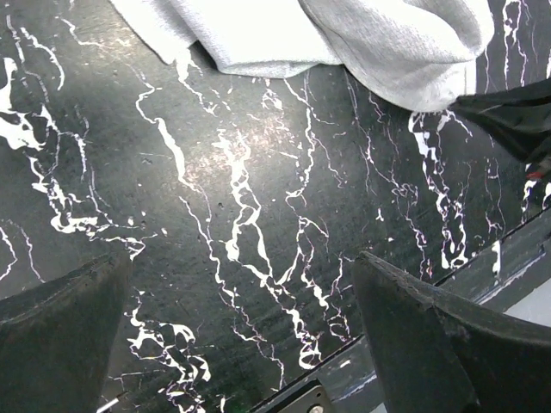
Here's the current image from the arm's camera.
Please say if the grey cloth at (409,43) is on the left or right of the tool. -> From what I can see, right.
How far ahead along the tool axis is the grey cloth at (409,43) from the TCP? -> Approximately 177 millimetres.
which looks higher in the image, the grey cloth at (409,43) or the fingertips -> In the image, the grey cloth at (409,43) appears higher than the fingertips.
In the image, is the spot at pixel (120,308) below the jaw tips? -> Yes.
